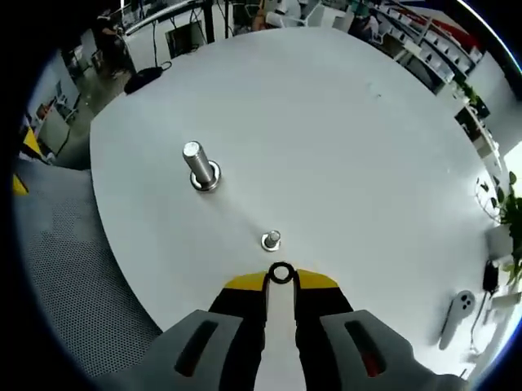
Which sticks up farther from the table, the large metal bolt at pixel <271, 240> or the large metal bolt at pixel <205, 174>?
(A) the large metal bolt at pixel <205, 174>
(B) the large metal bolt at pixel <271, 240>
(A)
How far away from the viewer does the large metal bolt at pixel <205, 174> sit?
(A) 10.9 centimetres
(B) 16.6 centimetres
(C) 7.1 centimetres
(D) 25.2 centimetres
(B)
